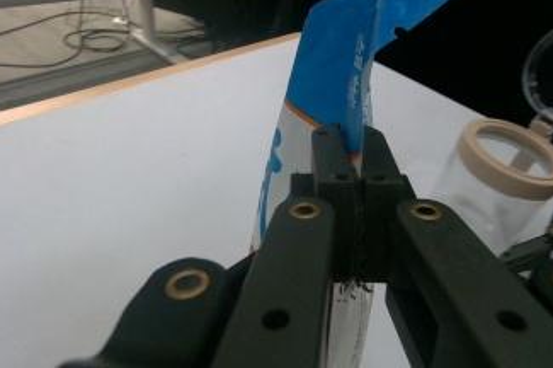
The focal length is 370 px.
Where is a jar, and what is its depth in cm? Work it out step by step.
Pixel: (504, 172)
Opposite edges: (456, 143), (541, 211)
Size in pixels = √((541 − 456)² + (211 − 143)²) = 109 px
Real size ≈ 7.8 cm
Distance from the camera = focal length × real size / size in pixels = 370 × 7.8 / 109 = 26.5 cm
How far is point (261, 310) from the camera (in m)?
0.05
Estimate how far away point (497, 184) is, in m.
0.26
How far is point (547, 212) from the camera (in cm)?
37.8
